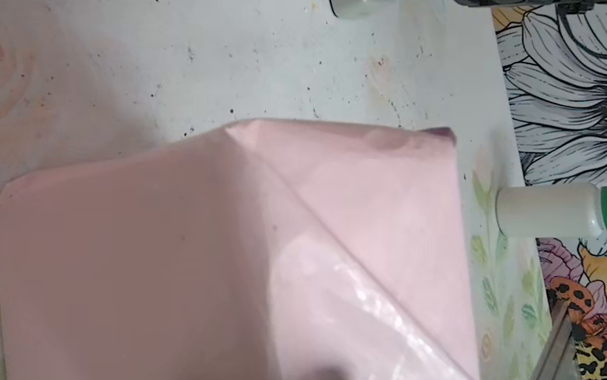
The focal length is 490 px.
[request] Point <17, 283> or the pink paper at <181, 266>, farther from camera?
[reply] point <17, 283>
